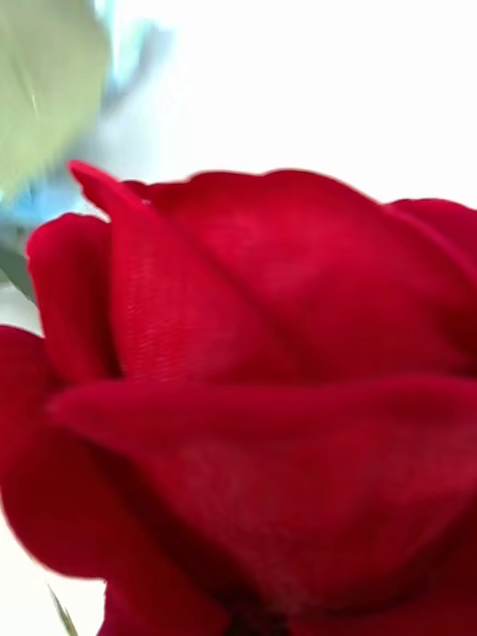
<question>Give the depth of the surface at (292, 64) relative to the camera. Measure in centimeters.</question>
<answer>16.9 cm</answer>
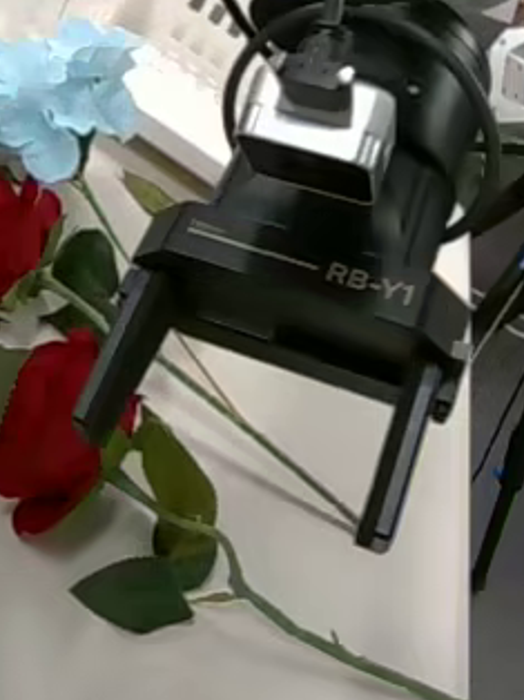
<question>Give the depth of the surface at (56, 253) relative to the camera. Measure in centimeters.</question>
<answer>53.2 cm</answer>
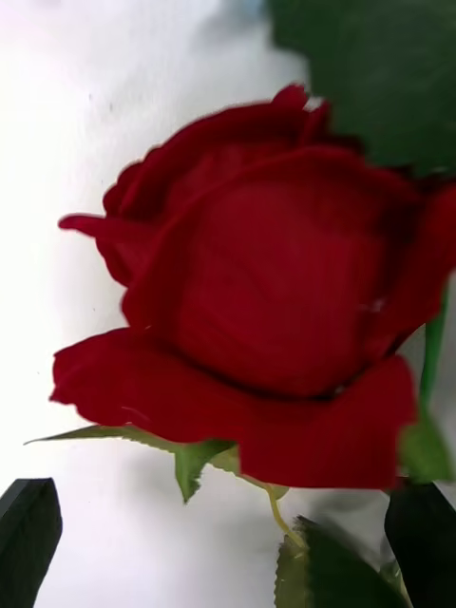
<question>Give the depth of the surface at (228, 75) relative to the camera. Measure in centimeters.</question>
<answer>11.3 cm</answer>
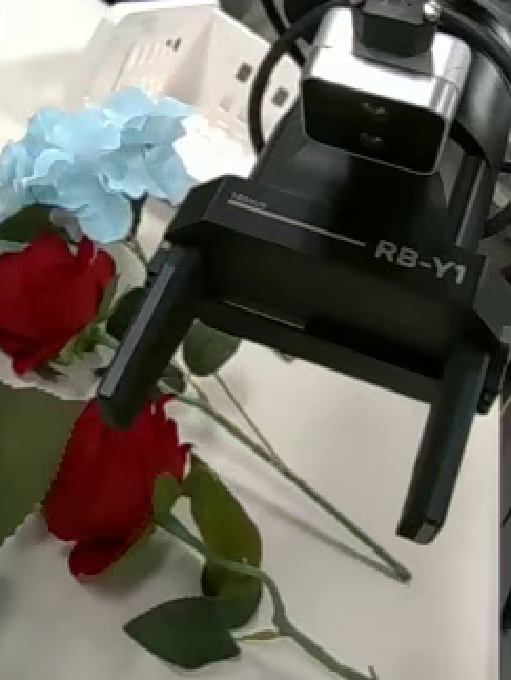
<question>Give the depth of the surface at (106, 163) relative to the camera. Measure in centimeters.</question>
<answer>47.4 cm</answer>
